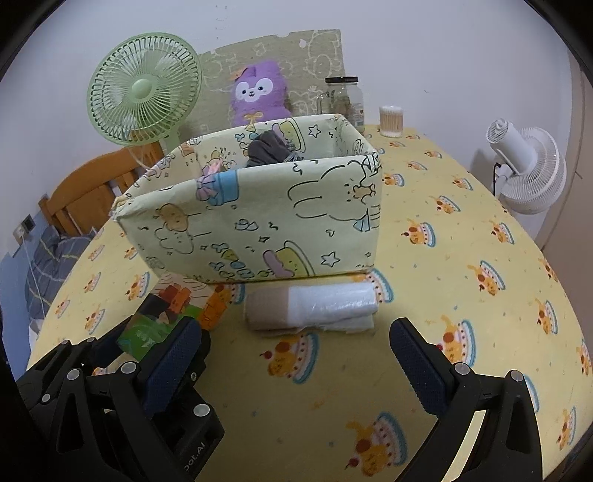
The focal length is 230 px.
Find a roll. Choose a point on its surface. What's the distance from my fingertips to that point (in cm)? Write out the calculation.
Where the fingertips would meet: pixel (296, 317), depth ≈ 12.9 cm
Roll: pixel (311, 308), depth ≈ 15.1 cm
Ahead = object depth - fingertip depth = 15.1 - 12.9 = 2.2 cm
Right of the fingertips ≈ 1.0 cm
Down from the fingertips ≈ 0.0 cm
Straight-line distance = sqrt(ahead^2 + right^2 + down^2) = sqrt(2.2^2 + 1.0^2 + 0.0^2) = 2.4 cm
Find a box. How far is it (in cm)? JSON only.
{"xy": [259, 219], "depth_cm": 14.1}
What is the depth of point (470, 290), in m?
0.15
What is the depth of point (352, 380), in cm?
12.2
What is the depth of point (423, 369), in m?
0.07
